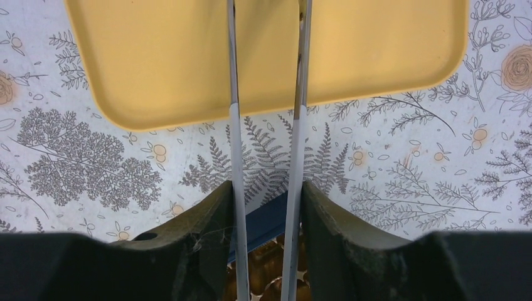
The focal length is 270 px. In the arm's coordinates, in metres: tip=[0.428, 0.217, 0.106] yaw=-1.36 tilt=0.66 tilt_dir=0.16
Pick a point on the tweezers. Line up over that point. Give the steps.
Tweezers: pixel (290, 239)
Spot straight below the gripper: (263, 150)
Error right in the image ≈ 0.011 m
Error up in the image ≈ -0.018 m
Image right, in the arm's axes = (cos(yaw), sin(yaw)) = (cos(-1.36), sin(-1.36)) = (0.209, -0.978)
Image up, in the arm's axes = (-sin(yaw), cos(yaw)) = (0.978, 0.209)
Move = error right · image right + error up · image up = 0.011 · (0.209, -0.978) + (-0.018) · (0.978, 0.209) = (-0.015, -0.015) m
New position = tip + move = (0.428, 0.217) + (-0.015, -0.015) = (0.413, 0.202) m
Length of the move = √((-0.015)² + (-0.015)²) = 0.021 m
Lined up before the move (within 0.02 m)? 0.021 ≥ 0.02, so no
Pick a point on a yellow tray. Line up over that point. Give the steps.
Yellow tray: pixel (388, 44)
Spot straight below the gripper: (263, 150)
Error right in the image ≈ 0.106 m
Error up in the image ≈ 0.091 m
Image right, in the arm's axes = (cos(yaw), sin(yaw)) = (cos(-1.36), sin(-1.36)) = (0.209, -0.978)
Image up, in the arm's axes = (-sin(yaw), cos(yaw)) = (0.978, 0.209)
Move = error right · image right + error up · image up = 0.106 · (0.209, -0.978) + 0.091 · (0.978, 0.209) = (0.111, -0.085) m
New position = tip + move = (0.428, 0.217) + (0.111, -0.085) = (0.539, 0.132) m
Length of the move = √(0.111² + (-0.085)²) = 0.140 m
Lined up before the move (within 0.02 m)? 0.140 ≥ 0.02, so no
